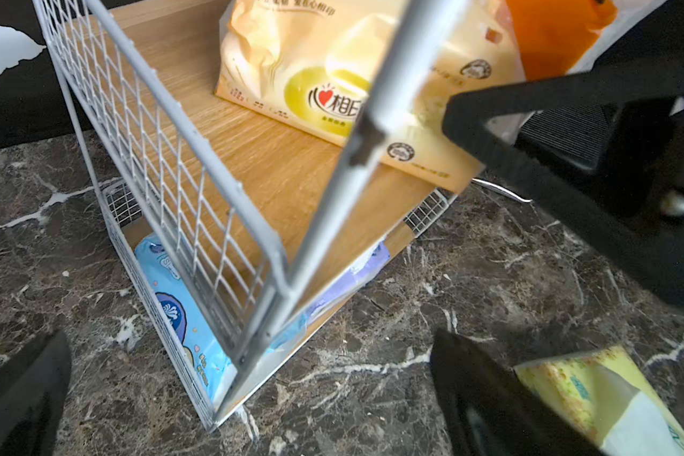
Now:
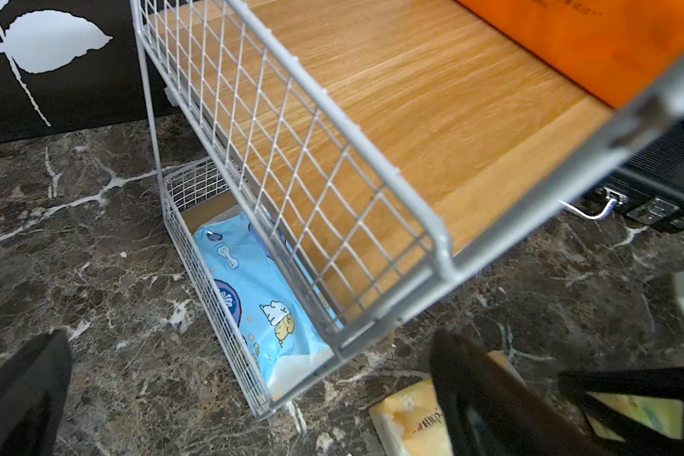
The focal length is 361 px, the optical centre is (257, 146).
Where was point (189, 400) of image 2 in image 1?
[137, 420]
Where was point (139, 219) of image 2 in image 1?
[83, 235]
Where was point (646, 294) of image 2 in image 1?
[575, 269]
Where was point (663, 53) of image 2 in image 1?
[553, 49]
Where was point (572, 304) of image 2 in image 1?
[511, 284]
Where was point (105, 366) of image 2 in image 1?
hidden
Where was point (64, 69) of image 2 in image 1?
out of view
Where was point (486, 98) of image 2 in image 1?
hidden
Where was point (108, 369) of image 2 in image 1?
hidden
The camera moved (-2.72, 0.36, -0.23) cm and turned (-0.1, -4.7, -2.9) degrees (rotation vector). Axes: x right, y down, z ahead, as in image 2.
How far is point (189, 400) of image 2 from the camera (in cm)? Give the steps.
In image 1: (137, 420)
Lens distortion: small, but non-square pixels can throw off triangulation
Estimated depth: about 30.9 cm
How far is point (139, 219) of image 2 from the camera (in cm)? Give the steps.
In image 1: (83, 235)
Lens distortion: small
Corrected for the turn = (83, 235) rotated by (0.1, 4.7, 2.9) degrees = (114, 223)
Parallax in x = 114 - 139 = -25 px
Pixels from centre = 114 - 257 = -143 px
Depth = (focal length * move right - pixels from centre * move ahead) / parallax = (361 * (-2.72) - (-143) * (-0.23)) / (-25) = (-981.92 - 32.89) / (-25) = -1014.81 / (-25) = 40.6 cm
